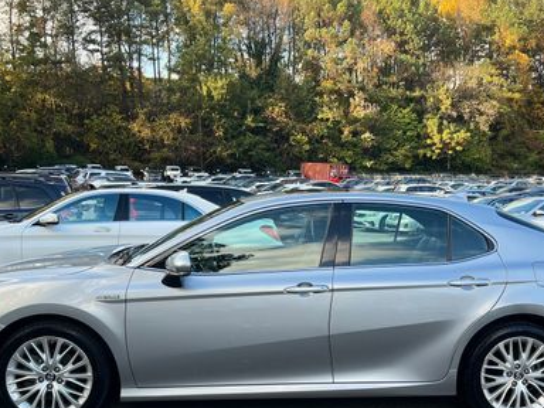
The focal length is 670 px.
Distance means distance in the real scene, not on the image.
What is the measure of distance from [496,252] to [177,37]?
71.3 meters

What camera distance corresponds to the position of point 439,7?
80038 mm

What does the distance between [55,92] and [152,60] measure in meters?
12.9

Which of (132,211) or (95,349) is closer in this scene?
(95,349)

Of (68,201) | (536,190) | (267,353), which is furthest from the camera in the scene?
(536,190)

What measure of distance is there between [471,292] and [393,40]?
7084cm

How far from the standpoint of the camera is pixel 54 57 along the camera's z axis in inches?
2550

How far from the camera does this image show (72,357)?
4.32m

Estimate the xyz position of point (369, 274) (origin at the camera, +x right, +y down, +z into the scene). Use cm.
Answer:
(63, 46, 434)

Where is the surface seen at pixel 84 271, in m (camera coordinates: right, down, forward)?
(-1.26, 0.45, 4.49)

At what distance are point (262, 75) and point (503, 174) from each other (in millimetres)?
27417

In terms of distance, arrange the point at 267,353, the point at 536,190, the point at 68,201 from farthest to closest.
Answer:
the point at 536,190
the point at 68,201
the point at 267,353

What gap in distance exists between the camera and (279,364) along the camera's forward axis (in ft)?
14.0

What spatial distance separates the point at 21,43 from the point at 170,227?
59717mm

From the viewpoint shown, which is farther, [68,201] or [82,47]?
[82,47]

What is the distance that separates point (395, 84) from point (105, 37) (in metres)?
30.3

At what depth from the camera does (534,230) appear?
466 cm

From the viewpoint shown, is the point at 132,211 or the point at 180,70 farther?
the point at 180,70

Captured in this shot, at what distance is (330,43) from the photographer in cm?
7142

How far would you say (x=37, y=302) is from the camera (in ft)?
14.1

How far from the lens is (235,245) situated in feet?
14.6

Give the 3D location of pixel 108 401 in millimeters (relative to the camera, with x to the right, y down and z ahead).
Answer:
(-1176, 1421, 4762)

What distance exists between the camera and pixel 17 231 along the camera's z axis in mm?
8888
